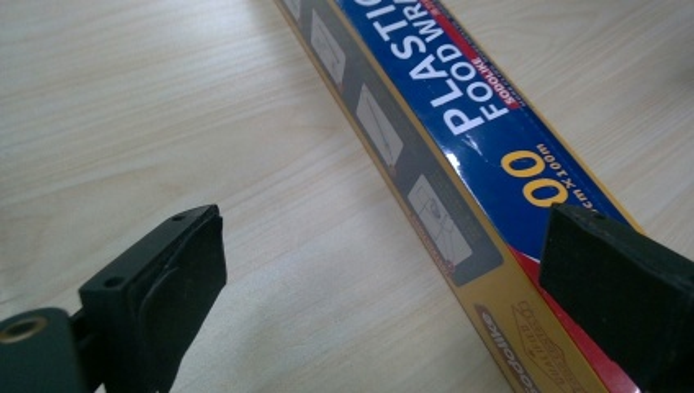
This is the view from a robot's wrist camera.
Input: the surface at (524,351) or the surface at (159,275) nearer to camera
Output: the surface at (159,275)
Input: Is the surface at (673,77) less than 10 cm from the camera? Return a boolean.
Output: false
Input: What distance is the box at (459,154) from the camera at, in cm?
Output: 12.5 cm
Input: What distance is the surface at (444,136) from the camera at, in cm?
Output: 12.7 cm
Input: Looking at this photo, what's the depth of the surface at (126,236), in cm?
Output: 15.0 cm
